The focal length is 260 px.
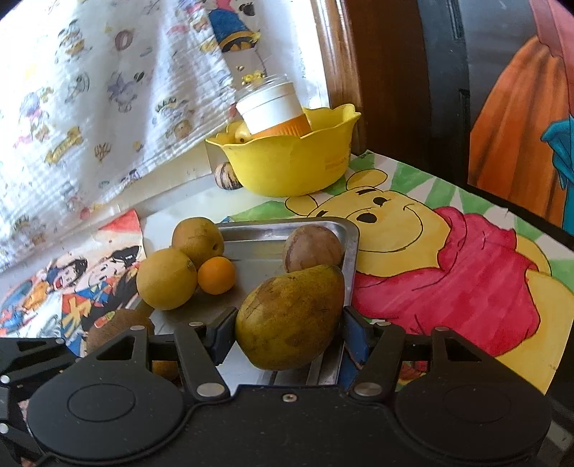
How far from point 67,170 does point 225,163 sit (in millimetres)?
263

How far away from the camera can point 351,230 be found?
0.245 meters

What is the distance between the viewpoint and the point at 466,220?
0.821 feet

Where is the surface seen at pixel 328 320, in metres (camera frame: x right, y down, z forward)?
(0.018, 0.034, 0.123)

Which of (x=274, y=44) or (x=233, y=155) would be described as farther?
(x=274, y=44)

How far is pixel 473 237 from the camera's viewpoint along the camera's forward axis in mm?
228

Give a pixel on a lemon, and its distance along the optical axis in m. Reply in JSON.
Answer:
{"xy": [167, 278], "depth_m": 0.206}

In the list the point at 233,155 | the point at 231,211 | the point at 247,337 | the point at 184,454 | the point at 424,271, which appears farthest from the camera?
the point at 231,211

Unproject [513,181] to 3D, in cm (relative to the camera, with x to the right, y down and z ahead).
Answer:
(44.5, -13.2, 38.3)

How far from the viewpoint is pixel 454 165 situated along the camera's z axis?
49.7 cm

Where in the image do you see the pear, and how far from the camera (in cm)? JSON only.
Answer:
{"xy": [291, 318], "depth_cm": 11.4}

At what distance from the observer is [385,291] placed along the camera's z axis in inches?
7.99

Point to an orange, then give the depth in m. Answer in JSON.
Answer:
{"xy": [216, 275], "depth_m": 0.222}

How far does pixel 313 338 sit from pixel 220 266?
132mm

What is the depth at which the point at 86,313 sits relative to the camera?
0.796ft

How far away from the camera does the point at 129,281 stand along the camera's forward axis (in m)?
0.284

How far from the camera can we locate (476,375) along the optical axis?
5.4 cm

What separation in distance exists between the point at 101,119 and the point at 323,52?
0.376 m

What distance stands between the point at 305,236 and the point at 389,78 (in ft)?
1.255

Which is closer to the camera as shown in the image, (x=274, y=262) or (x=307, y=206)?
(x=274, y=262)
